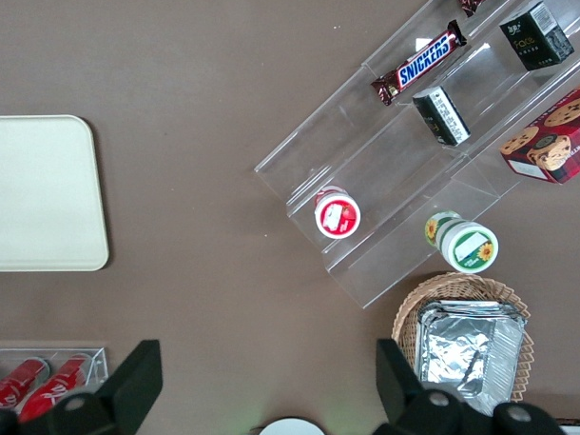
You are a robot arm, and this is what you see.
Operator: What's the distance between pixel (311, 17) and pixel (210, 202)? Answer in cm.
Robot: 32.0 centimeters
Operator: Depth to pixel (471, 106), please. Answer in cm.
Robot: 56.9 centimeters
Operator: Can you estimate how far pixel (311, 107) is from pixel (471, 106)? Answer in cm.
Robot: 24.2 centimeters
Operator: Depth of pixel (305, 188) from the viewer? Answer in cm.
Robot: 60.8 centimeters
Operator: I need the actual distance from pixel (305, 188) to pixel (500, 82), not the on-screen one. Answer in cm.
Robot: 33.1 centimeters
Operator: Range to pixel (311, 17)? Answer in cm.
Robot: 54.3 centimeters
